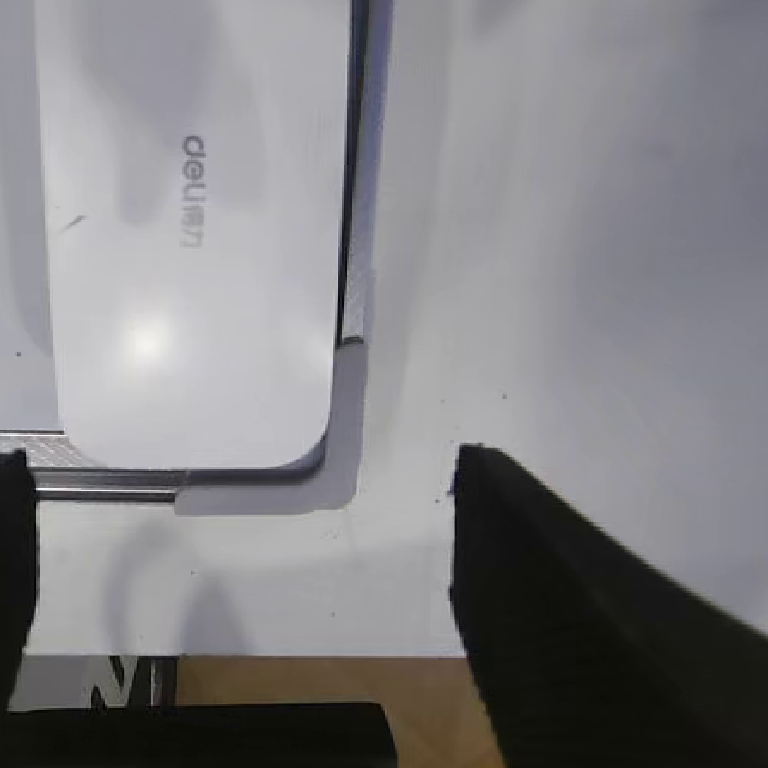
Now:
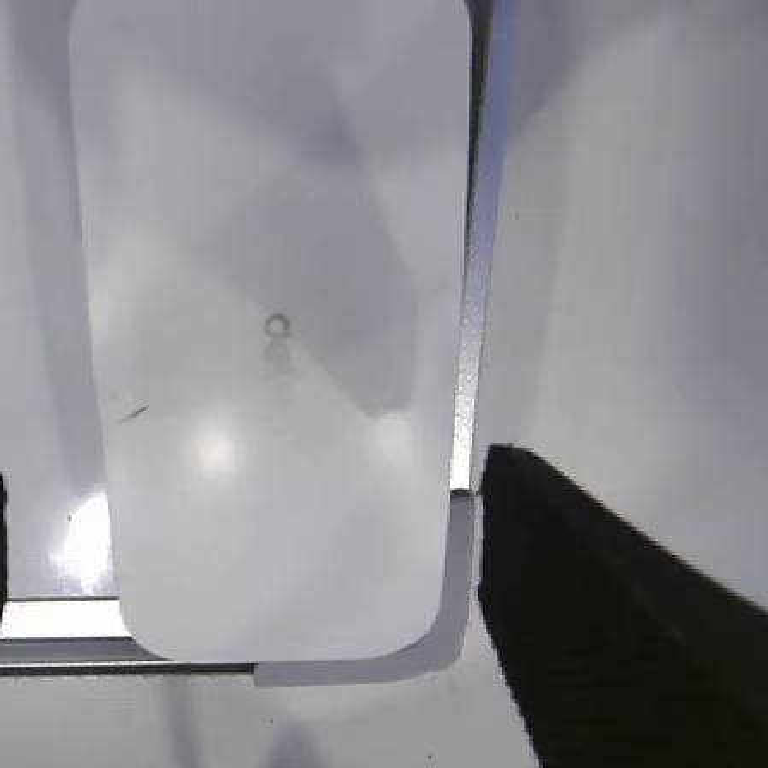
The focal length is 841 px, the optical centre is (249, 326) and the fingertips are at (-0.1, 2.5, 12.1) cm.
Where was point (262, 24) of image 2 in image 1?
out of view
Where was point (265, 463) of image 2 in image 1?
[183, 272]
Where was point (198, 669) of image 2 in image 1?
[126, 497]
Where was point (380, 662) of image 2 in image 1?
[285, 488]
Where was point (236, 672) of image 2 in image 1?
[159, 502]
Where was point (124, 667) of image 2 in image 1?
[62, 494]
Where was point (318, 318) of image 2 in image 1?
[229, 142]
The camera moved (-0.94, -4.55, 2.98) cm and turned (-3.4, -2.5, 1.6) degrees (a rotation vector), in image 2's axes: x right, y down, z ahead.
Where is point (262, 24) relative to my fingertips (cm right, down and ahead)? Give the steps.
Same point in image 1: out of view, so can't triangulate
Depth by eye ≈ 12.7 cm
Right of the camera = (x − centre x) × depth / focal length = (262 − 249) × 12.7 / 841 = 0.2 cm
Down from the camera = (y − centre y) × depth / focal length = (24 − 326) × 12.7 / 841 = -4.6 cm
Offset = (right, down, depth) − fingertips = (0.2, -4.6, 12.7) − (-0.1, 2.5, 12.1) = (0.3, -7.1, 0.6) cm
Between the fingers? no
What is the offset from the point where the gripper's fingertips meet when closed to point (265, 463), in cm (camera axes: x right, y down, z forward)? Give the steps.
Same point in image 1: (183, 272)
Lens distortion: small
Without the rotation = (183, 272) rotated by (3.4, 2.5, -1.6) degrees = (217, 223)
Disparity in y = 223 − 463 = -240 px
Pixels from centre = 223 − 326 = -103 px
Depth = (focal length × move down − pixels from centre × move ahead) / disparity = (841 × (-4.55) − (-103) × 2.98) / (-240) = (-3826.55 − (-306.94)) / (-240) = -3519.61 / (-240) = 14.7 cm
Right of the camera = (x − centre x) × depth / focal length = (265 − 249) × 14.7 / 841 = 0.3 cm
Down from the camera = (y − centre y) × depth / focal length = (463 − 326) × 14.7 / 841 = 2.4 cm
Offset = (right, down, depth) − fingertips = (0.3, 2.4, 14.7) − (-0.1, 2.5, 12.1) = (0.4, -0.1, 2.6) cm
Between the fingers? no
